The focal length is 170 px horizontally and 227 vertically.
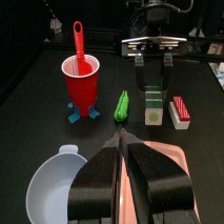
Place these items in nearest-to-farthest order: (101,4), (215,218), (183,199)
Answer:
1. (183,199)
2. (215,218)
3. (101,4)

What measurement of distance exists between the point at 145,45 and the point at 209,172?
27.6cm

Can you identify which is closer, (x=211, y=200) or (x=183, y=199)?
(x=183, y=199)

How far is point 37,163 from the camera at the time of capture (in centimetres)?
41.2

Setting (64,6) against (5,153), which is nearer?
(5,153)

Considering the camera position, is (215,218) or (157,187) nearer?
(157,187)

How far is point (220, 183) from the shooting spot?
372 mm

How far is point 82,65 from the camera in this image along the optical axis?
1.615 feet

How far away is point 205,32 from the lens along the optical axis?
857 millimetres

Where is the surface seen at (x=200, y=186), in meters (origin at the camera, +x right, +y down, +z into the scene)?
(0.204, 0.130, 0.369)

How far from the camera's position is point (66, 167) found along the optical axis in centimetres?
35.9

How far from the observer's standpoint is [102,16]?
0.898 m

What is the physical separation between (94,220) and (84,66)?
45.9cm

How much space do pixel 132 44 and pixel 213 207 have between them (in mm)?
316

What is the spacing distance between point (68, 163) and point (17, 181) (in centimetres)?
13.4

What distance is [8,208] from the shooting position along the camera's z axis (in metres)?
0.347

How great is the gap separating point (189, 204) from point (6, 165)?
1.498 feet

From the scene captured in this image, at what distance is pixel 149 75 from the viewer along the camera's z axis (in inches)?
24.29

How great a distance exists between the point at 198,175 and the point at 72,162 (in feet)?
0.972

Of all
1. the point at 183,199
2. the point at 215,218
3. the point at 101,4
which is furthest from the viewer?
the point at 101,4

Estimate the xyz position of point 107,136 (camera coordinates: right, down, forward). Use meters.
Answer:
(-0.012, 0.051, 0.461)

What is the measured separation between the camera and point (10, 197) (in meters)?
0.362

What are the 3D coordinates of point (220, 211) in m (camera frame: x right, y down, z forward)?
(0.228, 0.158, 0.334)
